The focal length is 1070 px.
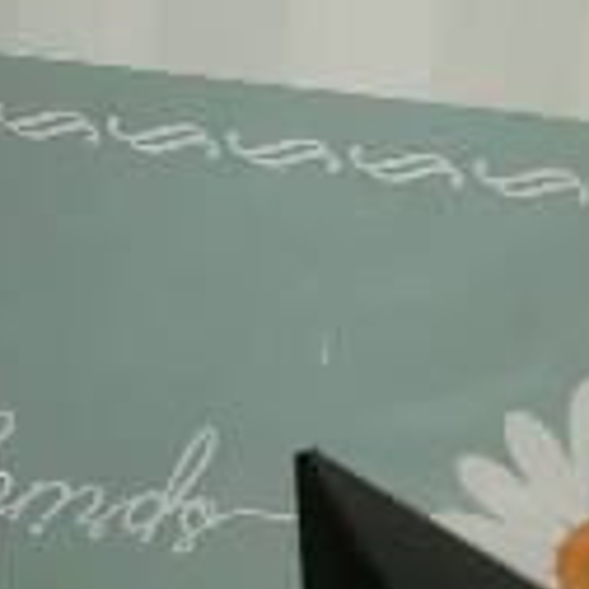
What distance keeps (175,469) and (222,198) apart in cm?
8.9

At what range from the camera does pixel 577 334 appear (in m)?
0.333

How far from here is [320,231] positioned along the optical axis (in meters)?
0.323

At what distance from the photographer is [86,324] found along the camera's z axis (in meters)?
0.330

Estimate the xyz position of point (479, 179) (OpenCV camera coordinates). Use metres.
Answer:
(0.053, -0.033, 0.320)

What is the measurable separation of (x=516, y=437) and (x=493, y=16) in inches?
4.95

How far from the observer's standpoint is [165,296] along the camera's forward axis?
0.327 m

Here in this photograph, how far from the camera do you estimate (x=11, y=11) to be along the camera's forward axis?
0.303m

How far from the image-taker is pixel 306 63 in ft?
1.016

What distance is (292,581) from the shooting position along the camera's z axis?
0.352 m

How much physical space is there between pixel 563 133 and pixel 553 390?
3.03 inches

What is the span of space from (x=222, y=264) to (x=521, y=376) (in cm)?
9.6

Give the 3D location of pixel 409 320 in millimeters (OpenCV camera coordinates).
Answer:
(34, 8, 331)

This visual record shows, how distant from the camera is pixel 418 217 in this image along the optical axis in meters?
0.323

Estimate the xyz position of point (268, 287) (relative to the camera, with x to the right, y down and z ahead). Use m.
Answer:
(-0.008, -0.002, 0.327)

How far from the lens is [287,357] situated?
333mm

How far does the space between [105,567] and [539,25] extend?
21.4cm

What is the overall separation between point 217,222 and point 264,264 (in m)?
0.019
